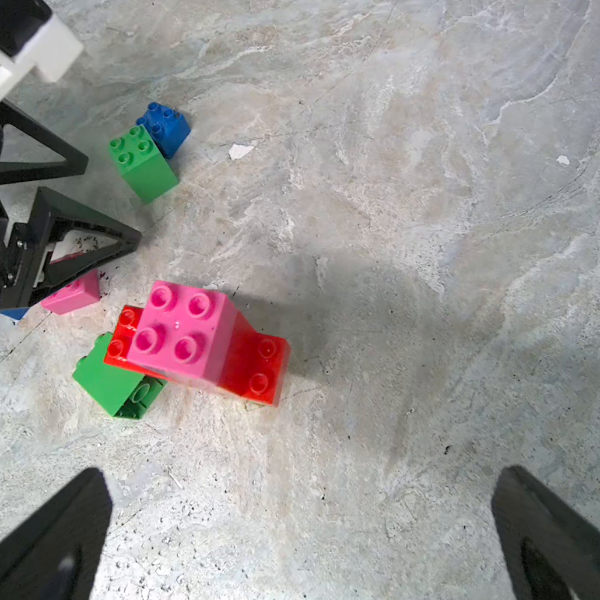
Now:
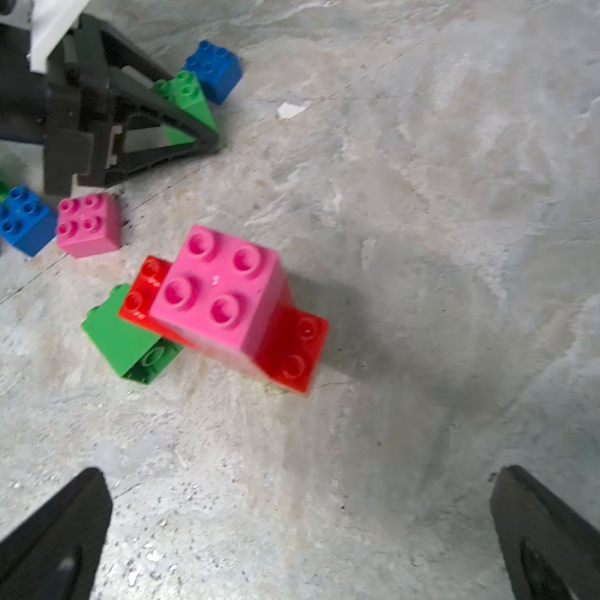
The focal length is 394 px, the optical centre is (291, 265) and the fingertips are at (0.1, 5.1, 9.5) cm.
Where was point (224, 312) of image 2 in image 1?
[187, 349]
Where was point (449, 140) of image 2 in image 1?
[382, 159]
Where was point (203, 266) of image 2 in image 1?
[166, 315]
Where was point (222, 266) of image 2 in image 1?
[181, 313]
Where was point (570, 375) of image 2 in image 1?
[504, 351]
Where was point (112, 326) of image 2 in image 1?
[100, 372]
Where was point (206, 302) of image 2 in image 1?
[170, 344]
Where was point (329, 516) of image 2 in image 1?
[312, 508]
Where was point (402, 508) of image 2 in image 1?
[374, 490]
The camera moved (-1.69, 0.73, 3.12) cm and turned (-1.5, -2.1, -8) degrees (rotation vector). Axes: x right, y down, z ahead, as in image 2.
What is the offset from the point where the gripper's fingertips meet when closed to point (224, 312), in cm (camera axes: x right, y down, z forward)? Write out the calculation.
Match in image 1: (187, 349)
Lens distortion: small
With the camera's turn undone = (187, 349) rotated by (1.5, 2.1, 8) degrees = (193, 324)
Disparity in x = 193 - 224 = -31 px
Pixels from centre = 193 - 291 = -98 px
Depth = (focal length * move right - pixels from centre * move ahead) / disparity = (394 * (-1.69) - (-98) * 3.12) / (-31) = (-665.86 - (-305.76)) / (-31) = -360.1 / (-31) = 11.6 cm
Right of the camera = (x - centre x) * depth / focal length = (224 - 291) * 11.6 / 394 = -2.0 cm
Down from the camera = (y - centre y) * depth / focal length = (312 - 265) * 11.6 / 394 = 1.4 cm
Offset = (right, down, depth) - fingertips = (-2.0, 1.4, 11.6) - (0.1, 5.1, 9.5) = (-2.1, -3.7, 2.1) cm
Between the fingers? no
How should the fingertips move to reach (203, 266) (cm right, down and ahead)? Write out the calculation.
Match in image 1: (166, 315)
Lens distortion: small
With the camera's turn undone = (166, 315) rotated by (1.5, 2.1, 8) degrees = (177, 287)
Disparity in x = 177 - 203 = -26 px
Pixels from centre = 177 - 291 = -114 px
Depth = (focal length * move right - pixels from centre * move ahead) / disparity = (394 * (-1.69) - (-114) * 3.12) / (-26) = (-665.86 - (-355.68)) / (-26) = -310.18 / (-26) = 11.9 cm
Right of the camera = (x - centre x) * depth / focal length = (203 - 291) * 11.9 / 394 = -2.7 cm
Down from the camera = (y - centre y) * depth / focal length = (266 - 265) * 11.9 / 394 = 0.0 cm
Offset = (right, down, depth) - fingertips = (-2.7, 0.0, 11.9) - (0.1, 5.1, 9.5) = (-2.8, -5.1, 2.4) cm
Between the fingers? no
